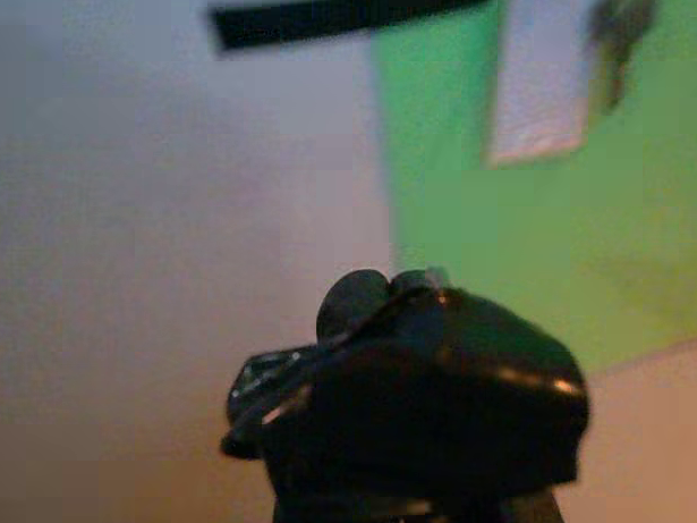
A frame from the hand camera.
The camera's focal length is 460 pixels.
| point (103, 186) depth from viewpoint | 195 mm |
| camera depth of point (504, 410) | 61 mm |
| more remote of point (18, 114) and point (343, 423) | point (18, 114) |
